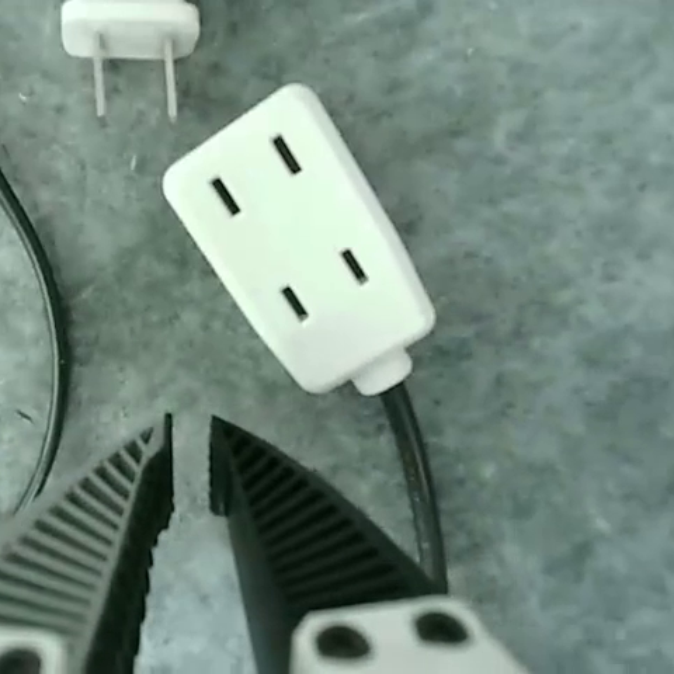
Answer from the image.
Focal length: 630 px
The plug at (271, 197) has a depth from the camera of 10cm.
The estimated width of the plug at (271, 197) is 3cm.
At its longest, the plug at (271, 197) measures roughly 5cm.
